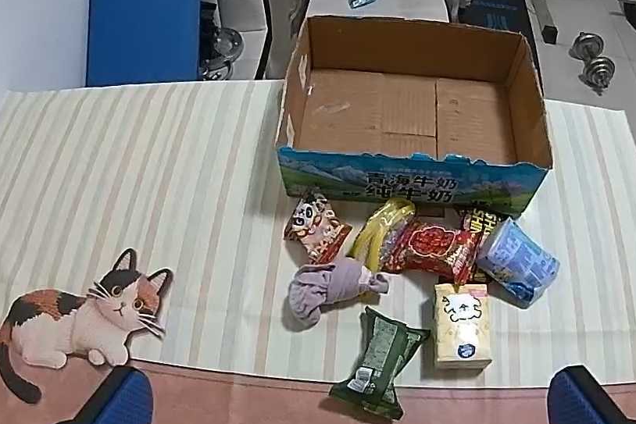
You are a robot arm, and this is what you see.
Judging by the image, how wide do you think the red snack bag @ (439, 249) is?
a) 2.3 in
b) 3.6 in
a)
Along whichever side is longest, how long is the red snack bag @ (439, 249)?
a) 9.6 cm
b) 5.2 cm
a)
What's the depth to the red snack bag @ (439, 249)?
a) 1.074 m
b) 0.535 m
b)
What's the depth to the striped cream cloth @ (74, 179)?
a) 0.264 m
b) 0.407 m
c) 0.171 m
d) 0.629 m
d)
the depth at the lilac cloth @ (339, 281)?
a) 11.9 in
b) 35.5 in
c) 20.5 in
c)
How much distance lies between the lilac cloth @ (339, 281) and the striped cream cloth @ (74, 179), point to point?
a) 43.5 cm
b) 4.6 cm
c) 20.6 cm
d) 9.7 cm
a)
